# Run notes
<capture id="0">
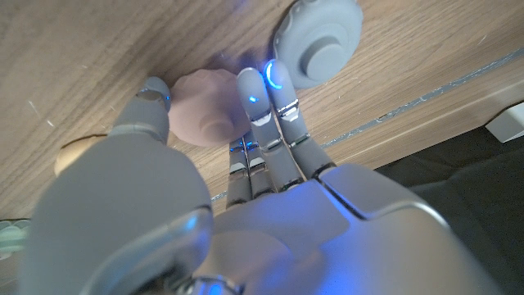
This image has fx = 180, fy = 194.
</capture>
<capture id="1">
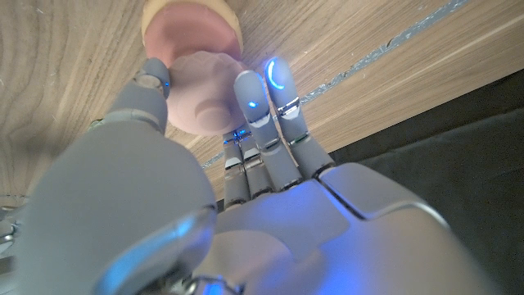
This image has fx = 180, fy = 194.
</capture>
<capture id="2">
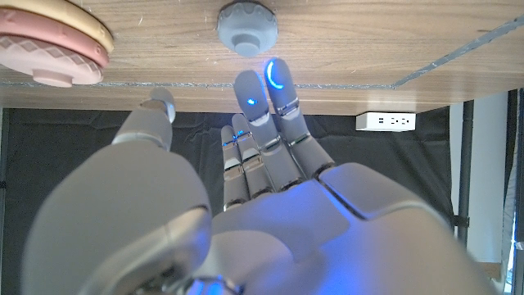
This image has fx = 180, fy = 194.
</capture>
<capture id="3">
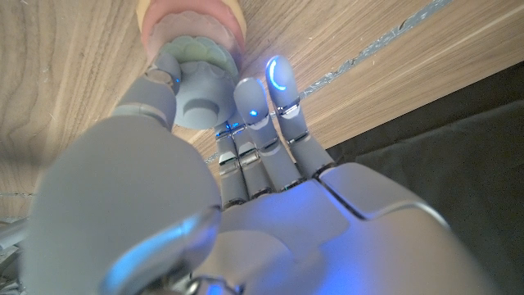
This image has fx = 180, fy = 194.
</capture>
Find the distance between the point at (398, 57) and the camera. Approximately 25.8 centimeters
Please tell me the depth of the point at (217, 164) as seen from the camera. Approximately 46.9 centimeters
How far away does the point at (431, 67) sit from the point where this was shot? Approximately 28.9 centimeters
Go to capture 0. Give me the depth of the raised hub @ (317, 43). Approximately 11.2 centimeters
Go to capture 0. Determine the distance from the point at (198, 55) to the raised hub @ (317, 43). Approximately 7.7 centimeters
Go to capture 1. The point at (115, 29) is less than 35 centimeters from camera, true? Yes
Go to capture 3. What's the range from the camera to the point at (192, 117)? Approximately 13.1 centimeters
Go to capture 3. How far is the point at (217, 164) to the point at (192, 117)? Approximately 34.8 centimeters
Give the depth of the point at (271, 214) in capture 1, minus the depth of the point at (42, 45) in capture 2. -9.3 centimeters
